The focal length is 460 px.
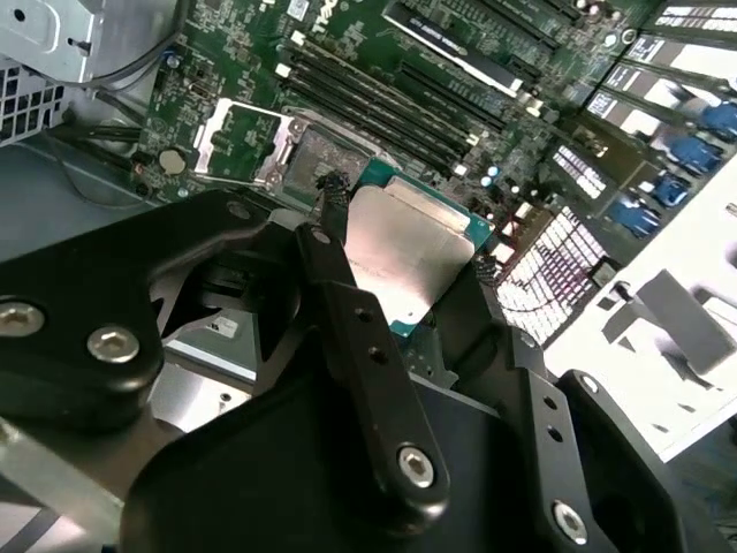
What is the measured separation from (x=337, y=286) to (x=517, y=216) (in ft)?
1.001

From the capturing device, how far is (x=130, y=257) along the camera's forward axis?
0.257ft

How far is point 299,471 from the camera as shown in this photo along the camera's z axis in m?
0.062

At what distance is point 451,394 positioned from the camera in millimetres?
90

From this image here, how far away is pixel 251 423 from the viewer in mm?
65

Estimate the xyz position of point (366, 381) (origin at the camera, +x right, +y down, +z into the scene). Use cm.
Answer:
(0.0, 1.7, 7.1)

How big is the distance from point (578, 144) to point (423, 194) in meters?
0.213

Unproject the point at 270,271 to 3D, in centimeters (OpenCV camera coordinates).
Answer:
(-2.2, -0.1, 10.4)

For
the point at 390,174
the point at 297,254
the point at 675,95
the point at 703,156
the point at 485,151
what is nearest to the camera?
the point at 297,254

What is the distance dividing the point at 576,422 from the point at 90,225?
33.7 cm

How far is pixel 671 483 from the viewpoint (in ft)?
0.283

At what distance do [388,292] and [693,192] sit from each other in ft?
0.546

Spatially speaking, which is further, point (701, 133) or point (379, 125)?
point (379, 125)

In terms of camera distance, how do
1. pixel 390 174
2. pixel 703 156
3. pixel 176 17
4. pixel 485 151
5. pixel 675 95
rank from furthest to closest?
pixel 485 151
pixel 176 17
pixel 675 95
pixel 703 156
pixel 390 174

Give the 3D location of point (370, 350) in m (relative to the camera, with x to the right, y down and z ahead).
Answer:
(0.001, 0.013, 0.079)

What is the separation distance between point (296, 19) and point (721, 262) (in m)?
0.418

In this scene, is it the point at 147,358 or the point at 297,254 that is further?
the point at 297,254

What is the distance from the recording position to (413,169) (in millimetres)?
364

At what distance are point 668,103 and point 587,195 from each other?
0.065m

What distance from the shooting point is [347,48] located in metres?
0.320

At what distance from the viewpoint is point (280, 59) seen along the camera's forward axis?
31.1 cm

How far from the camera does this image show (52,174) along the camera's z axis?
13.64 inches

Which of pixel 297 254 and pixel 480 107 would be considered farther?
pixel 480 107
